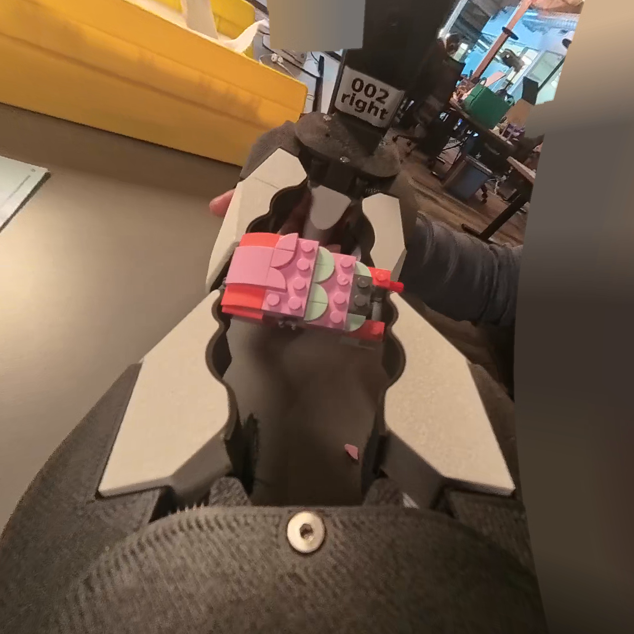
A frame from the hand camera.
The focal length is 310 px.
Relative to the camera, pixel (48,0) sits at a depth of 20.4 centimetres.
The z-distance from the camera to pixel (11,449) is 12.0 centimetres.
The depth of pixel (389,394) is 8.1 centimetres.
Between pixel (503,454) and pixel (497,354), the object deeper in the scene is pixel (497,354).
